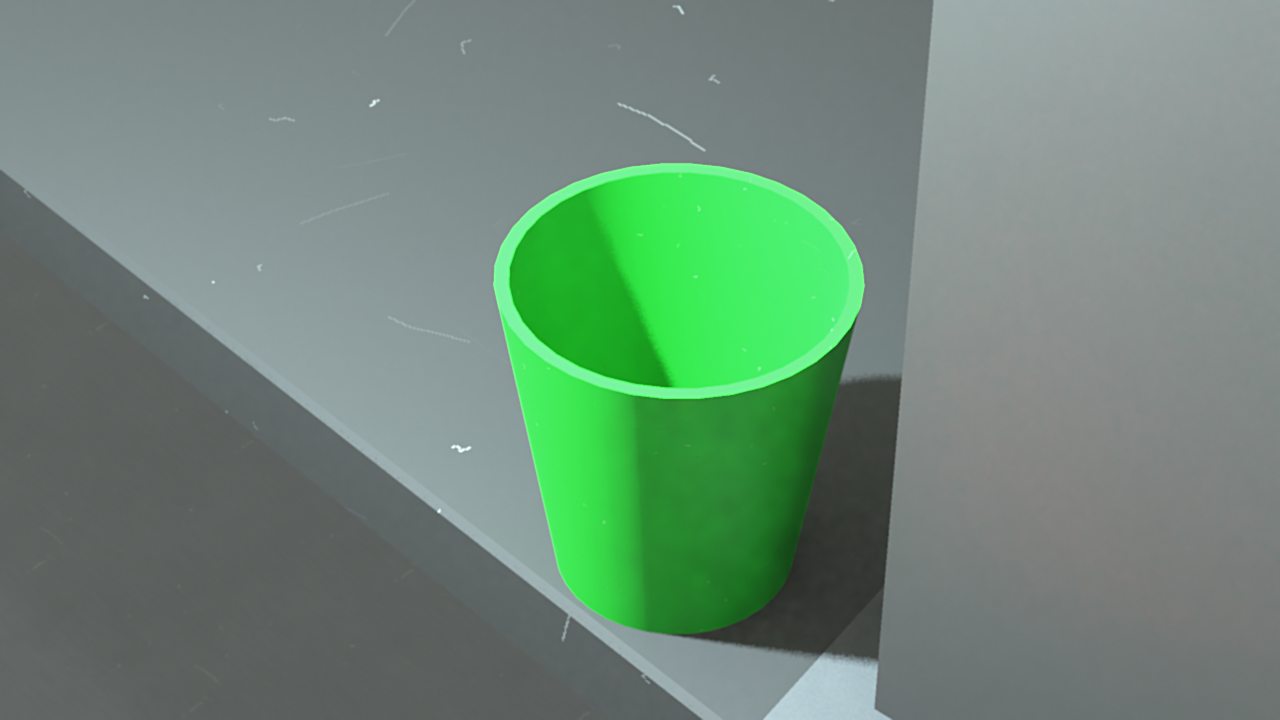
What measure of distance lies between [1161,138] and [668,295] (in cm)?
19.4

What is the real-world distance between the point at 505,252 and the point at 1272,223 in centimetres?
19.8

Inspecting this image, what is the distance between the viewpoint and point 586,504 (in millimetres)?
641

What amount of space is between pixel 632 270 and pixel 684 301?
15 millimetres

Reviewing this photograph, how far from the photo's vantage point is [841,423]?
2.368ft

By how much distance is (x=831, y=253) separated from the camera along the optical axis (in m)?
0.646

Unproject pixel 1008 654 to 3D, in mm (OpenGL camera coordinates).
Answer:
(77, -62, -607)

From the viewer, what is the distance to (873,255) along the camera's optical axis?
2.533 ft

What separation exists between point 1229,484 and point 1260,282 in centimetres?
4.8

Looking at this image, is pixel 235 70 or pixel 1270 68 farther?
pixel 235 70

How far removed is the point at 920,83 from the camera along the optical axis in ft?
2.728

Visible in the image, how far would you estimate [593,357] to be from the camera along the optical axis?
680mm

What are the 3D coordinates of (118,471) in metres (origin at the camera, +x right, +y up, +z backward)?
(-0.370, -0.079, -2.063)

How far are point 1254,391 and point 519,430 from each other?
243 millimetres

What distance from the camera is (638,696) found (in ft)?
2.190

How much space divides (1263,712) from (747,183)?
0.174 metres

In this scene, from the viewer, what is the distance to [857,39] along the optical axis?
0.848 meters

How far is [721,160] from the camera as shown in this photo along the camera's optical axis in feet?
2.636

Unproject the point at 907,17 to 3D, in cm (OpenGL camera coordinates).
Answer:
(7.9, 10.1, -85.7)

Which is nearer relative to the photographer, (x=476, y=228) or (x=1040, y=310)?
(x=1040, y=310)

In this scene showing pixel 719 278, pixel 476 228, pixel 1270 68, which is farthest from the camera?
pixel 476 228

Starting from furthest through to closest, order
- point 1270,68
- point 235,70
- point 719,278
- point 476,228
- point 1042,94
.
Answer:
point 235,70 → point 476,228 → point 719,278 → point 1042,94 → point 1270,68
